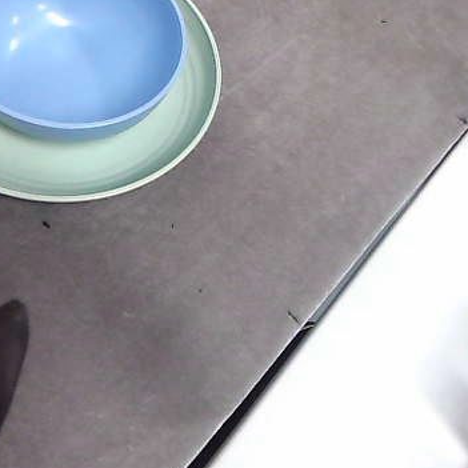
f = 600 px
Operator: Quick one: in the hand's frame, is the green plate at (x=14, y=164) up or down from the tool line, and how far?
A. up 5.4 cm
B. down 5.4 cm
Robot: B
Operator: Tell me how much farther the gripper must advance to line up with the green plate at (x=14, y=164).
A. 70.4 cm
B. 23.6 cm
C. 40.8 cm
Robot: B
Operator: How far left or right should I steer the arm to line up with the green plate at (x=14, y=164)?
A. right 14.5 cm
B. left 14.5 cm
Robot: B
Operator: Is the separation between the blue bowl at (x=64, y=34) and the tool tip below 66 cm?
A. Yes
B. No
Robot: A
